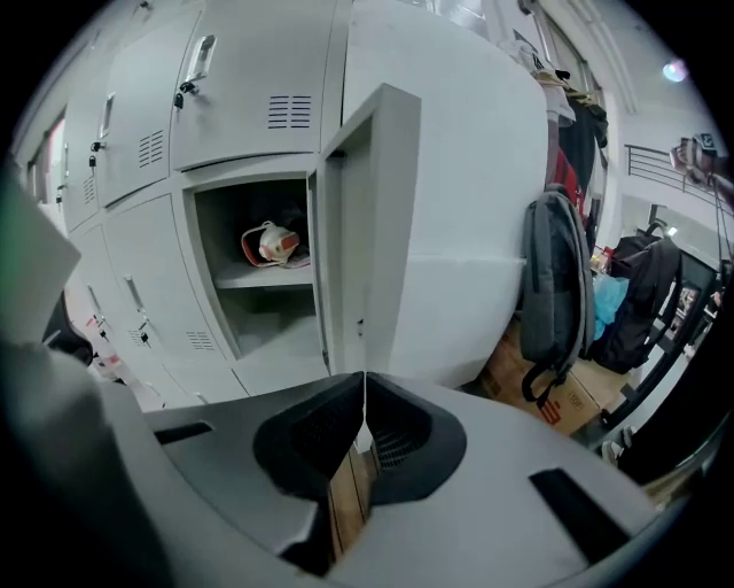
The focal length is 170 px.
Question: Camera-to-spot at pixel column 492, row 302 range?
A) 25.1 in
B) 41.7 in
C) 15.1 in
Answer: C

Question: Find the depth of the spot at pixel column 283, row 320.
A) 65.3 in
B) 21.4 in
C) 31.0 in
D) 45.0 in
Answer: B

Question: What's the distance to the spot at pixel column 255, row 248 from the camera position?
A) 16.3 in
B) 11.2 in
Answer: A

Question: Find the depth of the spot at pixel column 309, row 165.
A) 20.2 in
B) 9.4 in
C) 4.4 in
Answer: B

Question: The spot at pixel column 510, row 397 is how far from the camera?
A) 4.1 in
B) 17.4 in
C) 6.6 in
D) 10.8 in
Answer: B

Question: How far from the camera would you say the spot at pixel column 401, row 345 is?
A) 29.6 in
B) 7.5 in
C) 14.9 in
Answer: C

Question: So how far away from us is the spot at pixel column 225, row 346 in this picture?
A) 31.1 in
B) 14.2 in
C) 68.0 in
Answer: B

